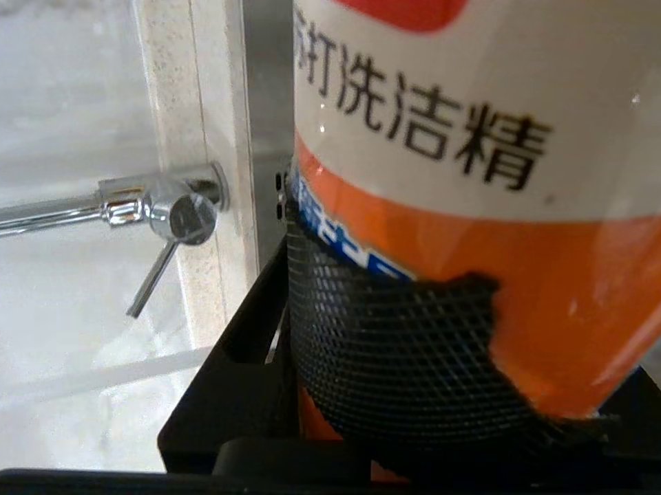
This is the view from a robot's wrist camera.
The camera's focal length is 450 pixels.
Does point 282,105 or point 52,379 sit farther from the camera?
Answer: point 52,379
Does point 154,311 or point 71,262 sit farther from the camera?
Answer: point 154,311
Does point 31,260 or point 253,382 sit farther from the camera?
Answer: point 31,260
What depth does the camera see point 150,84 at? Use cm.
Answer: 44.9
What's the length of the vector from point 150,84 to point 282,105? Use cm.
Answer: 13.9
